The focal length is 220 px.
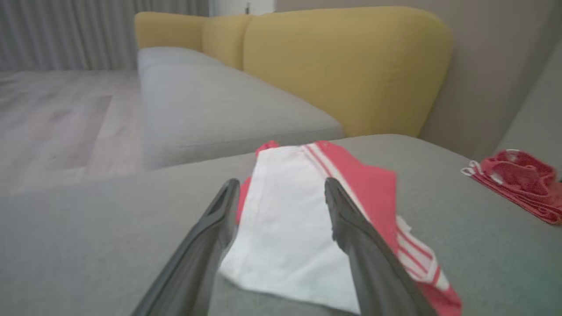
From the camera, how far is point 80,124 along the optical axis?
4.031 ft

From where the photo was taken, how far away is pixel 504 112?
0.605 metres

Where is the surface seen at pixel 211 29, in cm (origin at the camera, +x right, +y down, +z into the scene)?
(-63.1, -125.9, 190.8)

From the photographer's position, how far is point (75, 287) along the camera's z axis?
146 mm

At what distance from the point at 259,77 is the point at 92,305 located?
1269 mm

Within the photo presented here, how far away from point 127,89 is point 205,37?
2.975 ft

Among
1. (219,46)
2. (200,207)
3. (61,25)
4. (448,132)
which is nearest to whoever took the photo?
(200,207)

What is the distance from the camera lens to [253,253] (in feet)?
0.592

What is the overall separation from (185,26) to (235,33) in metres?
1.117

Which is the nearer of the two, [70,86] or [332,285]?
[332,285]

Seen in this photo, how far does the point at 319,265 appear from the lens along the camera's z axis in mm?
164

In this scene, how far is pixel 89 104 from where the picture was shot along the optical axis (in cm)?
152.8

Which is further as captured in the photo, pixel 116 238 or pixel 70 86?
pixel 70 86

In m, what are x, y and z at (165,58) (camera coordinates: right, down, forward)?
(-0.754, -0.714, 1.371)

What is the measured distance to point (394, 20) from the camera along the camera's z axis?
56.2cm

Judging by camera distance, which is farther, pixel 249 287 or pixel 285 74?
pixel 285 74

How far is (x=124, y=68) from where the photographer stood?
2767mm

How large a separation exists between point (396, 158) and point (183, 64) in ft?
4.024

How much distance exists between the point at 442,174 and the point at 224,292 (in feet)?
1.292

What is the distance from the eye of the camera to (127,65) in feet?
9.080

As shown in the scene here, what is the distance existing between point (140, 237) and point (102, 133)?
52.68 inches

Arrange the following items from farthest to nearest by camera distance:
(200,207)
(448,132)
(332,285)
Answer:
(448,132) → (200,207) → (332,285)

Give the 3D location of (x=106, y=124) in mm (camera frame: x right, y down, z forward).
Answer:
(-1054, -262, 1261)
